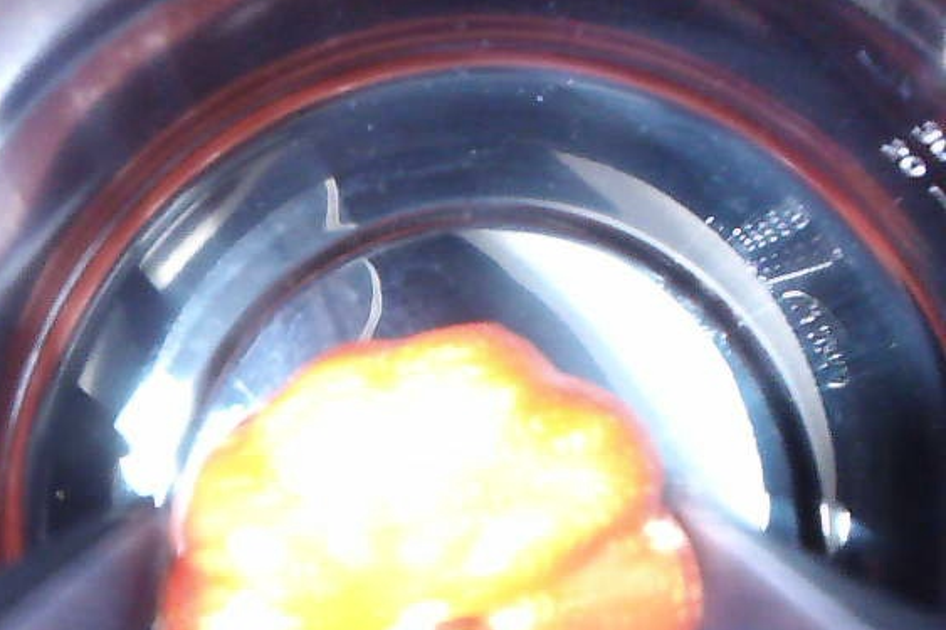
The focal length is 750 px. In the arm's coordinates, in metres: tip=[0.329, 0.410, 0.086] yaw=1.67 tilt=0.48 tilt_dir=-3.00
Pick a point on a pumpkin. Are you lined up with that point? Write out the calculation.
Pumpkin: pixel (432, 546)
Where the gripper would land: (421, 505)
Offset right in the image ≈ 0.003 m
Offset up in the image ≈ -0.003 m
Image right, in the arm's axes = (cos(yaw), sin(yaw)) = (cos(1.67), sin(1.67)) = (-0.099, 0.995)
Image up, in the arm's axes = (-sin(yaw), cos(yaw)) = (-0.995, -0.099)
Move = offset right × image right + offset up × image up = 0.003 × (-0.099, 0.995) + (-0.003) × (-0.995, -0.099) = (0.003, 0.003) m
New position = tip + move = (0.329, 0.410) + (0.003, 0.003) = (0.332, 0.413) m
Length of the move = √(0.003² + 0.003²) = 0.004 m
Lined up (within 0.02 m)? 0.004 < 0.02, so yes
